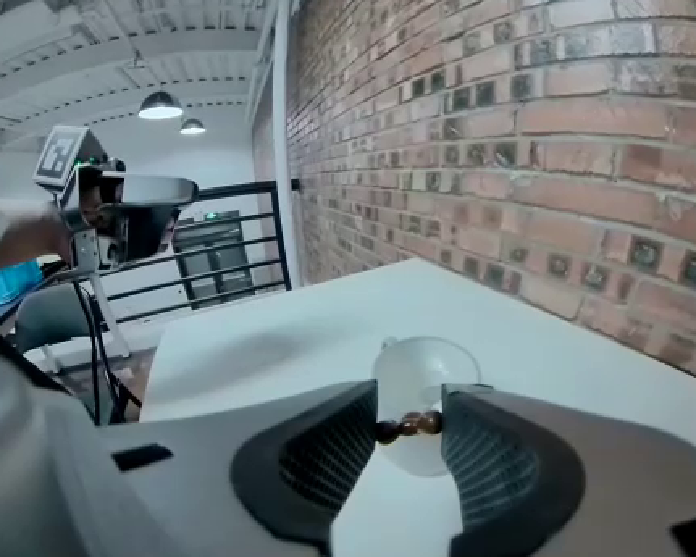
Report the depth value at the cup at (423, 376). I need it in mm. 176mm
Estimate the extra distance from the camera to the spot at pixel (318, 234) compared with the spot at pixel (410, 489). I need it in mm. 1404mm
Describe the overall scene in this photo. A gripper with dark textured fingertips holds some small brown, rounded items above a pale cup on a table beside a brick wall. Another device with a black-and-white marker is held up on the left. Behind it are a dark railing, a chair and hanging lamps under a pale ceiling.
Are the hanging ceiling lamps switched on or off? The hanging lamps are switched on.
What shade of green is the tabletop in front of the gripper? It isn't green; it's white.
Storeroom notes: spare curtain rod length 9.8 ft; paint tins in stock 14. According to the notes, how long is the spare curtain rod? The spare curtain rod is 9.8 ft long.
